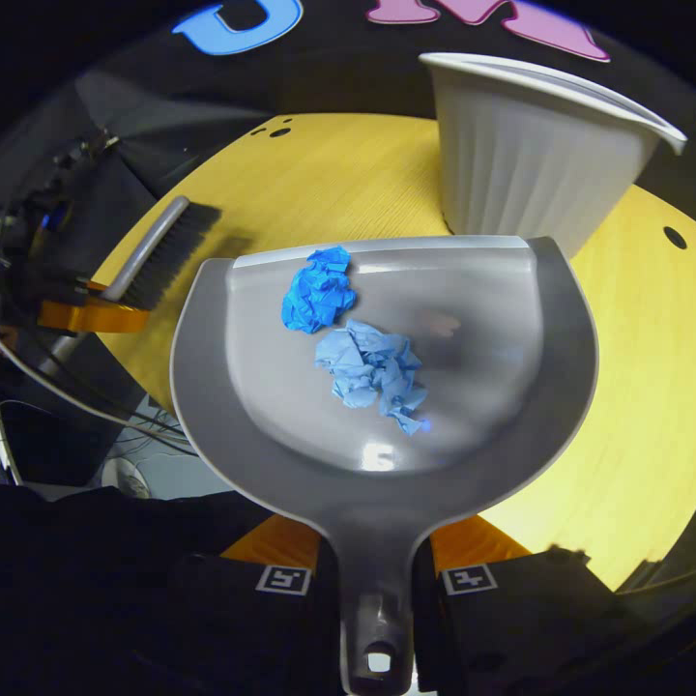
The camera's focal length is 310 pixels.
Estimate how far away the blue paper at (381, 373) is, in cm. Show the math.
Real span ≈ 6.2 cm
Edge pixels: (317, 344), (425, 394)
Span in the image = √((425 - 317)² + (394 - 344)²) = 119 px
Distance from the camera = focal length × real span / span in the image = 310 × 6.2 / 119 = 16.2 cm
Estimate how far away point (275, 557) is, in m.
0.074
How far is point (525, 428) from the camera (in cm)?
11.9
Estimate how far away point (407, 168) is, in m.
0.362
